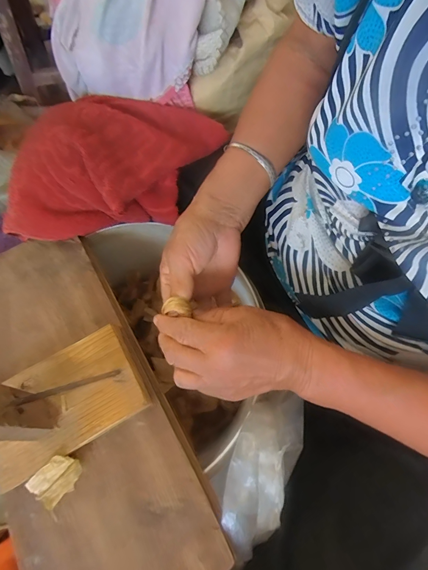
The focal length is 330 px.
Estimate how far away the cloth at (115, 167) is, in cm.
39.8
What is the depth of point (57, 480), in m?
0.284
